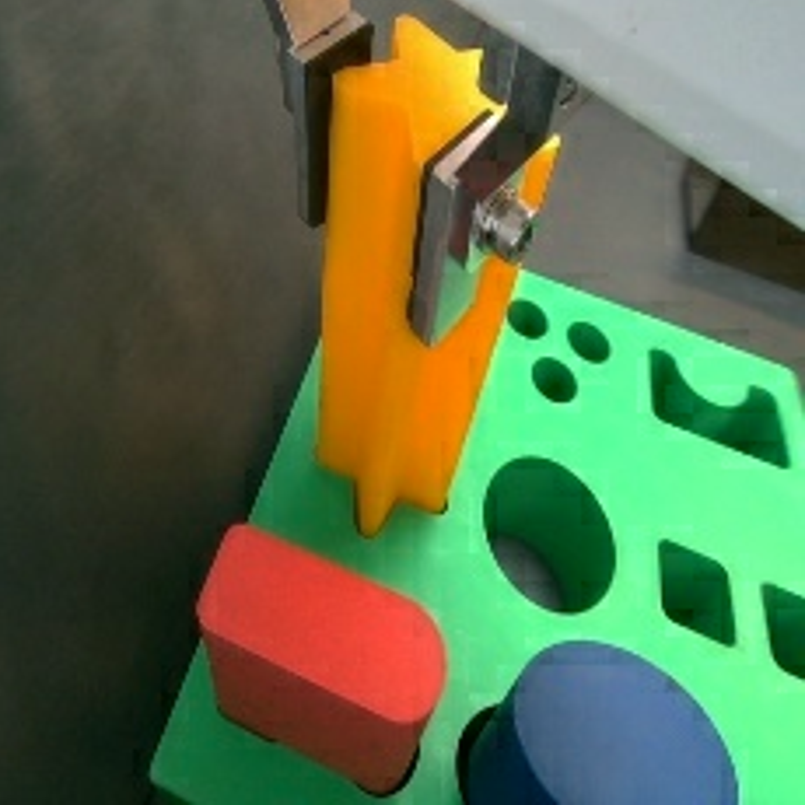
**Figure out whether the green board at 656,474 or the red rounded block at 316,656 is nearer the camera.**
the red rounded block

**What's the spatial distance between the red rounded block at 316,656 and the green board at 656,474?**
about 17.6 centimetres

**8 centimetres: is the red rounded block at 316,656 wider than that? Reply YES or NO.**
NO

